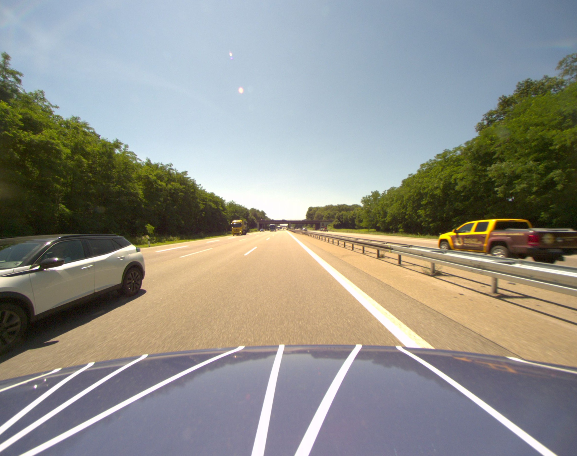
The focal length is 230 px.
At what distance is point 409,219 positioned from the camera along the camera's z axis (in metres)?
53.1

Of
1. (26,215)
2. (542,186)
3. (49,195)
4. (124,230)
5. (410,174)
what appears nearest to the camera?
(26,215)

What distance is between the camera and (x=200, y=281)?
24.1 ft

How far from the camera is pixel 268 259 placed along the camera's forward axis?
12.0 meters

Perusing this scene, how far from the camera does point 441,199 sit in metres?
41.8

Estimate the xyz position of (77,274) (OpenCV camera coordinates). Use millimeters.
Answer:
(-3803, 848, 3978)

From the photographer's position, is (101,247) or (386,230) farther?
(386,230)

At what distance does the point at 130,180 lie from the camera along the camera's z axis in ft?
96.1

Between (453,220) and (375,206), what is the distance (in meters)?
27.0

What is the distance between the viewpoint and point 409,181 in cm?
4656

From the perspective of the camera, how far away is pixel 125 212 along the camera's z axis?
3001 centimetres

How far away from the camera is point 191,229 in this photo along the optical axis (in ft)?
164

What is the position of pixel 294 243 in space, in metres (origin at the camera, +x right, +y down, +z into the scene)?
(0.53, 1.56, 23.14)

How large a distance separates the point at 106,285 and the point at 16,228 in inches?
850

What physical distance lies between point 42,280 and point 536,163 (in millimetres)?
33597

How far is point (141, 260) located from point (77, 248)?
165 centimetres

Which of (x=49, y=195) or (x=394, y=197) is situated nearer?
(x=49, y=195)

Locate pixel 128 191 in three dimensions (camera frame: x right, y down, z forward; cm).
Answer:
(-2135, -484, 2985)

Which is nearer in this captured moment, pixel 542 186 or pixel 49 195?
pixel 49 195

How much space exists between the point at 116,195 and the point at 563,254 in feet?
125

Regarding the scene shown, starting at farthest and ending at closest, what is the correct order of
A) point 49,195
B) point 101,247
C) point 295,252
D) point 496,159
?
point 496,159 → point 49,195 → point 295,252 → point 101,247

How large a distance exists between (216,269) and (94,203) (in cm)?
2780

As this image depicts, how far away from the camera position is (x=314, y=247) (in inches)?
693
